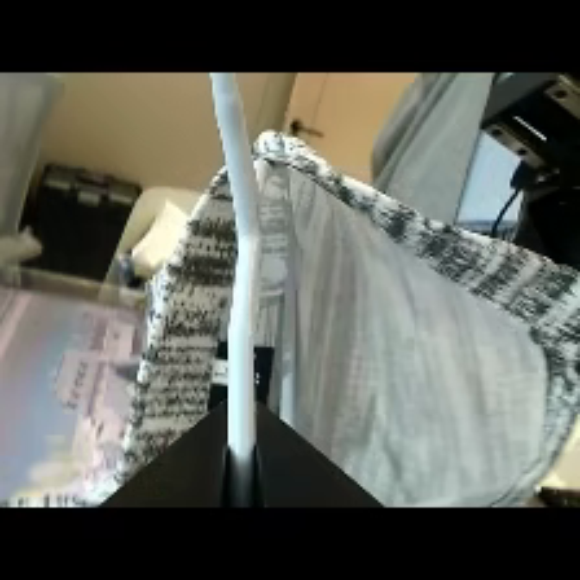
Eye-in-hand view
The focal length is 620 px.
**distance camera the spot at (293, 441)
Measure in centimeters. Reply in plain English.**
Roughly 13.4 centimetres from the viewpoint.

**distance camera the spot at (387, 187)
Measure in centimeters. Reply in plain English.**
Roughly 128.7 centimetres from the viewpoint.

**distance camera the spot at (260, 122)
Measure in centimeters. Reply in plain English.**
Roughly 221.4 centimetres from the viewpoint.

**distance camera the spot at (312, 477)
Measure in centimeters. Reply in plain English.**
Roughly 11.2 centimetres from the viewpoint.

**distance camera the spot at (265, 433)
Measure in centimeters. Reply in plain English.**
Roughly 13.8 centimetres from the viewpoint.

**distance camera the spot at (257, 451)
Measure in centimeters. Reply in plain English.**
Roughly 13.0 centimetres from the viewpoint.

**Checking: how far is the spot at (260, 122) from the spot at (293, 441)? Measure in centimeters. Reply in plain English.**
Around 218.3 centimetres, point to point.

